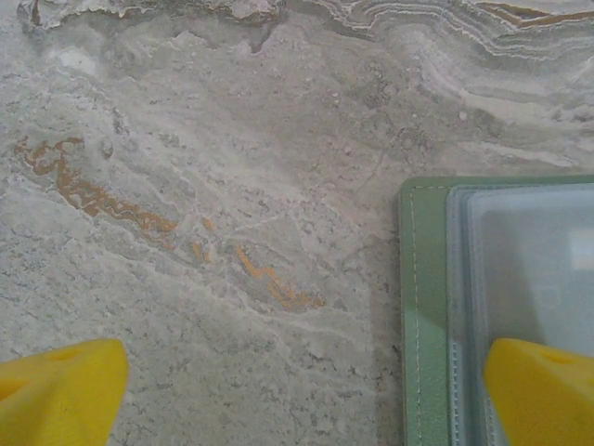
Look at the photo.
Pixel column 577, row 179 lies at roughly 104 mm from the camera.
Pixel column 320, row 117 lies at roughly 120 mm from the camera.
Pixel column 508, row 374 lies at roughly 85 mm from the camera.
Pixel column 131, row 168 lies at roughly 126 mm from the camera.
